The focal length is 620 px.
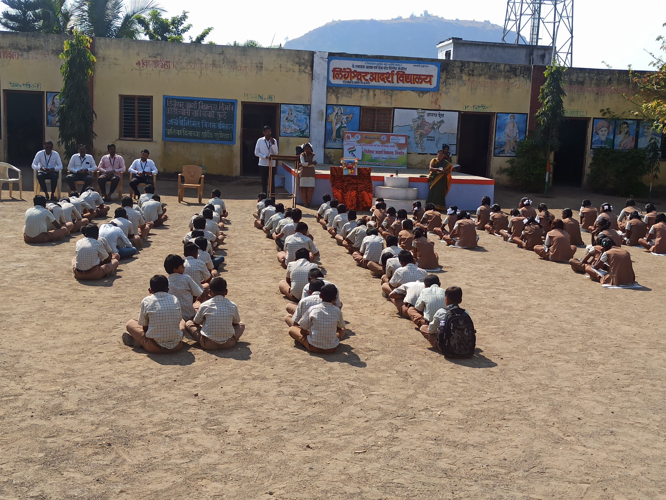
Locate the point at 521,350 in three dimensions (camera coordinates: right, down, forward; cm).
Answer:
(205, 109, 674)

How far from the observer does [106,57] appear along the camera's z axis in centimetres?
1870

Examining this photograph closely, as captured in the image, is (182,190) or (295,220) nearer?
(295,220)

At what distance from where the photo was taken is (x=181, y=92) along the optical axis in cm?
1900

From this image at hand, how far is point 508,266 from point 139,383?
748cm

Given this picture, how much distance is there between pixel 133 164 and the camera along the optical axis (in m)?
15.1

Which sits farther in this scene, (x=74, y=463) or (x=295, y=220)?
(x=295, y=220)

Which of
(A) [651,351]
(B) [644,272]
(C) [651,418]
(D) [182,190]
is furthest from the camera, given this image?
(D) [182,190]

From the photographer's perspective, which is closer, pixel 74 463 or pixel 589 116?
pixel 74 463

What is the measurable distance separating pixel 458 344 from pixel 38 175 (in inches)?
451

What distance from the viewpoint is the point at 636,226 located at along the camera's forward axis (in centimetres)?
1327

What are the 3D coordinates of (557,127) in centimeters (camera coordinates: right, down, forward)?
(707, -385, 1958)

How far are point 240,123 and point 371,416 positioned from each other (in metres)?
15.6

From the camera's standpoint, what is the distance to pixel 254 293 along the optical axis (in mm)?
8367

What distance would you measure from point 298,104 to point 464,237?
29.8 ft

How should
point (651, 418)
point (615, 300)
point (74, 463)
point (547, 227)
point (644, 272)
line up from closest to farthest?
point (74, 463), point (651, 418), point (615, 300), point (644, 272), point (547, 227)

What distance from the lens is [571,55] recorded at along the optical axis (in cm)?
3709

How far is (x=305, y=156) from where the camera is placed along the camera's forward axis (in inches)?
608

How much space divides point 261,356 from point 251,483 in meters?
2.27

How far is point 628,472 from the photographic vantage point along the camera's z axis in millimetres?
4273

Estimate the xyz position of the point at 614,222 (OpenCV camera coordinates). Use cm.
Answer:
(610, -60, 1347)

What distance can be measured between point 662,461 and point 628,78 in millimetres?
19214

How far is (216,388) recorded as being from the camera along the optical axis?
5.31 metres
